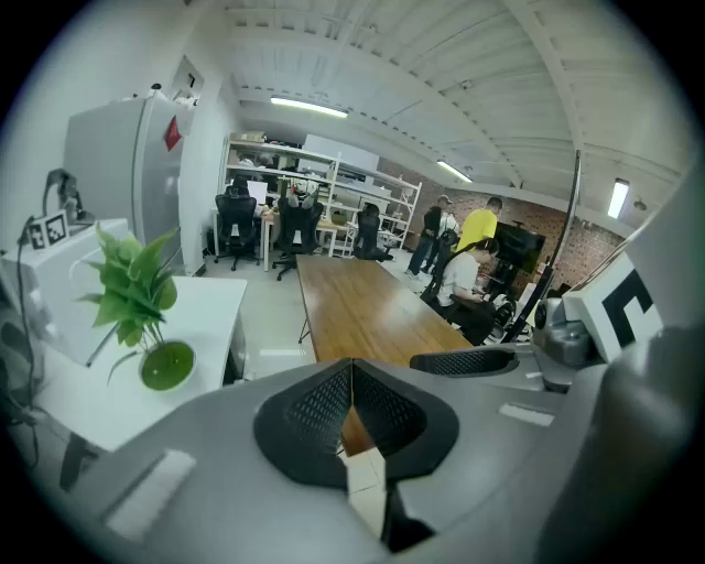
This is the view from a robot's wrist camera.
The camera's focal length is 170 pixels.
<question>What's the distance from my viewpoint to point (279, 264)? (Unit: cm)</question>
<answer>245 centimeters</answer>
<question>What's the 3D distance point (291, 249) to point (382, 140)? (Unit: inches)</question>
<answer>137 inches</answer>
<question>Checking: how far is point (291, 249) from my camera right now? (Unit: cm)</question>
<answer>193 centimeters</answer>
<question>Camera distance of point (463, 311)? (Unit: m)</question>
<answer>1.34 meters</answer>
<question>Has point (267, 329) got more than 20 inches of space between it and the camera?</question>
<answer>yes</answer>
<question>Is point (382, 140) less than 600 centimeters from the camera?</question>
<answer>yes</answer>
